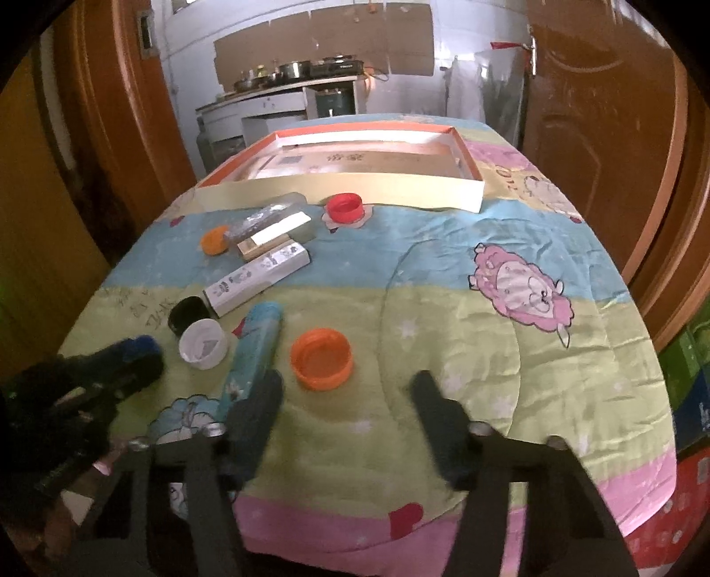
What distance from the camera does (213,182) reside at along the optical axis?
281 mm

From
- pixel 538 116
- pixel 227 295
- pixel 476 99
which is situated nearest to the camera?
pixel 227 295

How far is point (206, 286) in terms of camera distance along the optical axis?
190 mm

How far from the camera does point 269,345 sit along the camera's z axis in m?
0.138

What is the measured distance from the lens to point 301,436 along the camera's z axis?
0.113m

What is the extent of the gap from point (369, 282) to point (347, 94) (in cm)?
182.2

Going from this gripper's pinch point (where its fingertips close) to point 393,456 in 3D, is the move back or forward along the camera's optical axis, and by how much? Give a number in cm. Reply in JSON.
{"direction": "back", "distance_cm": 2.5}

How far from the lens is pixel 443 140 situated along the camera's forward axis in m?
0.347

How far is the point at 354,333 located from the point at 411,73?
2.207 meters

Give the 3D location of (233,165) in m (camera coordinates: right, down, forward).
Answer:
(-0.158, -0.186, 0.312)

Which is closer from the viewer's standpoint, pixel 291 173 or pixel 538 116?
pixel 291 173

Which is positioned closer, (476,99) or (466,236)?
(466,236)

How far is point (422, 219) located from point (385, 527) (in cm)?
21.0

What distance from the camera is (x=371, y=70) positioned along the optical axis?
1467 mm

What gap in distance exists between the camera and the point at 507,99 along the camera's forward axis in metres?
1.044

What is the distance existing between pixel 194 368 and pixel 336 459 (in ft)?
0.326

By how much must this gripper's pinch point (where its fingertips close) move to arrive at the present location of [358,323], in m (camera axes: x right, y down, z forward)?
(0.003, -0.026, 0.024)

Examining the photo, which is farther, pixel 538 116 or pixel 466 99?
pixel 466 99

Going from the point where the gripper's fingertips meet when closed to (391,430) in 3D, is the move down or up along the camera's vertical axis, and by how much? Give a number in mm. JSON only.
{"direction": "down", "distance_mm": 20}

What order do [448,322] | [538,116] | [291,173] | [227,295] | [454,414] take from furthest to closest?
[538,116], [291,173], [227,295], [448,322], [454,414]

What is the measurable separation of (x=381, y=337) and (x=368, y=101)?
2158mm

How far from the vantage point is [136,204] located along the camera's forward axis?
10.61 inches

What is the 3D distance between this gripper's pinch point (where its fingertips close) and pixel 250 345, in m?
0.057

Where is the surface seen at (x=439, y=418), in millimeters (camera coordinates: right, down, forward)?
(28, 36, 79)

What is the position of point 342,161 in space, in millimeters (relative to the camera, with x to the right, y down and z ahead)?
(-9, -176, 307)

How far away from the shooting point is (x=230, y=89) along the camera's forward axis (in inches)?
66.09

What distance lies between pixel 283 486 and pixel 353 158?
340 mm
